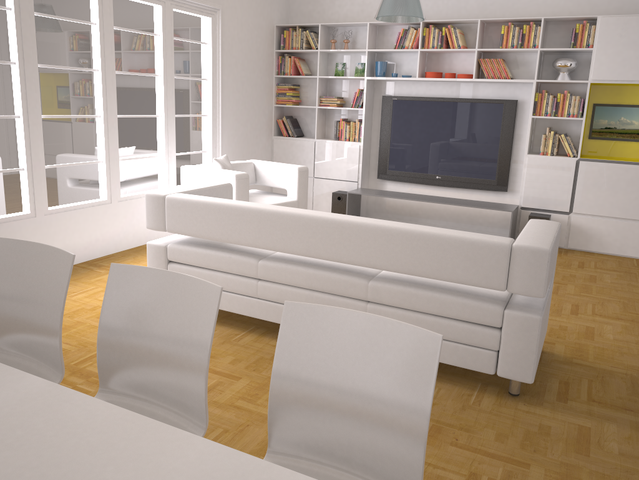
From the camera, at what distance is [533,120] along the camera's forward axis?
6.32 metres

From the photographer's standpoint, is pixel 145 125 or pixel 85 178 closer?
pixel 85 178

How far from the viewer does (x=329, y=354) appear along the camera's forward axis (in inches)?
62.2

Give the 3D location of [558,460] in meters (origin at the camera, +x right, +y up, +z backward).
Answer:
(1.06, -1.03, -2.45)

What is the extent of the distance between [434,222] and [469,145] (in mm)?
1082

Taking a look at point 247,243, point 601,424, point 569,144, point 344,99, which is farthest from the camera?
point 344,99

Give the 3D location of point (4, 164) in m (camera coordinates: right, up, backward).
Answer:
(-2.45, 0.50, -4.30)

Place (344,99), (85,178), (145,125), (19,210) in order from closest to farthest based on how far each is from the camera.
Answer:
1. (19,210)
2. (85,178)
3. (145,125)
4. (344,99)

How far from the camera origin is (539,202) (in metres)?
6.26

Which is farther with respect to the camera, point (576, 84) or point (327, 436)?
point (576, 84)

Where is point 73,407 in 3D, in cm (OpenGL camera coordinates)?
(-62, -46, -141)

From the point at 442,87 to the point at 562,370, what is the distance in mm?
4349

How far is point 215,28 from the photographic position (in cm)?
628

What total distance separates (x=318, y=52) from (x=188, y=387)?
239 inches

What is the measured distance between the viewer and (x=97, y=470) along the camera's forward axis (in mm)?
1176

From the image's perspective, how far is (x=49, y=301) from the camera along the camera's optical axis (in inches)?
80.9

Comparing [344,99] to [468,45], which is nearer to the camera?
[468,45]

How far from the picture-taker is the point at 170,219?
3.75 meters

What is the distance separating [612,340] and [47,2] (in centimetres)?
496

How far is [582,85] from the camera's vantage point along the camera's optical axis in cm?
612

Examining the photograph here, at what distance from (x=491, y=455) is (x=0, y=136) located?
4.05 m

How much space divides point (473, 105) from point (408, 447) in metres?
5.77

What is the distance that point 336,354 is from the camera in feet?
5.16
